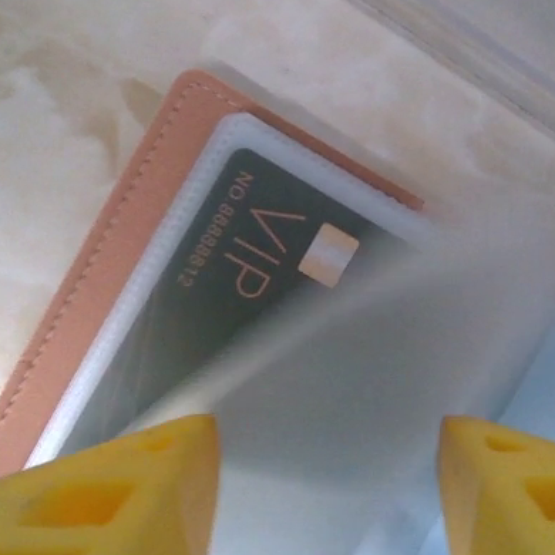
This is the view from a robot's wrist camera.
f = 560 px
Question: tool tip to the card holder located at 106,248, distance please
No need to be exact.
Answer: 6 cm

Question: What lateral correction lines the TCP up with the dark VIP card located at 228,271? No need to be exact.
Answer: 2 cm left

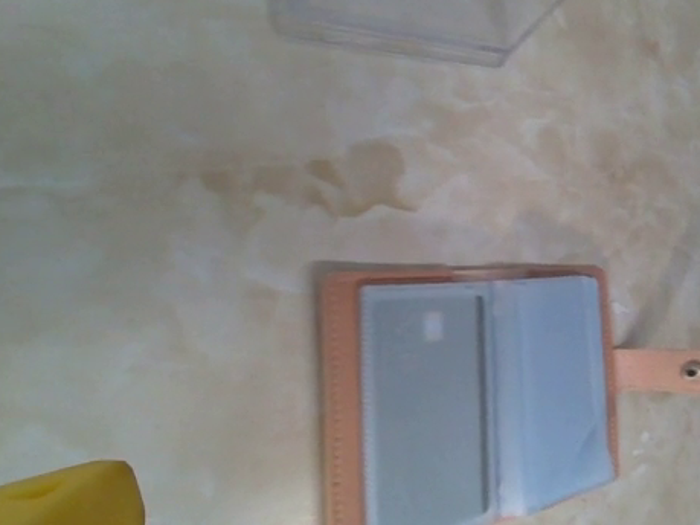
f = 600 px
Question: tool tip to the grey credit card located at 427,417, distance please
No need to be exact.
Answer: 12 cm

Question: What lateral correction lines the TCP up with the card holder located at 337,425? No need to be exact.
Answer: 3 cm left

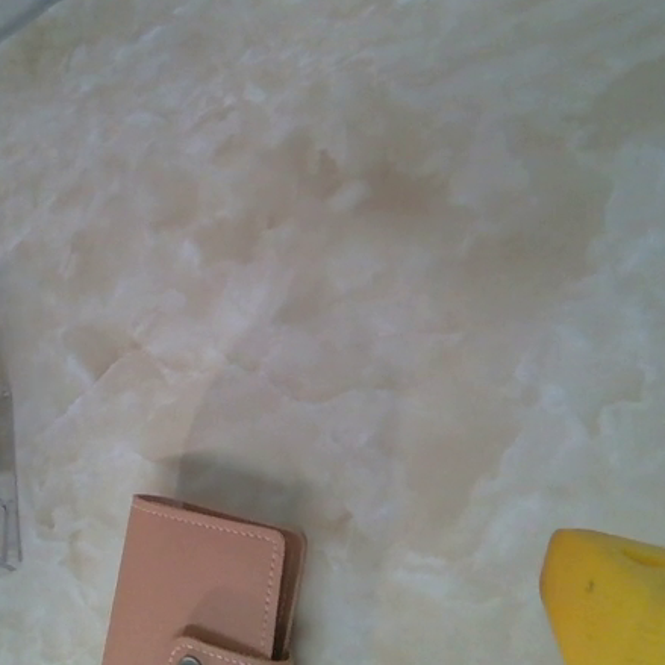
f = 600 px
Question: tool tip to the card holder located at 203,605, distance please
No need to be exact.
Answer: 14 cm

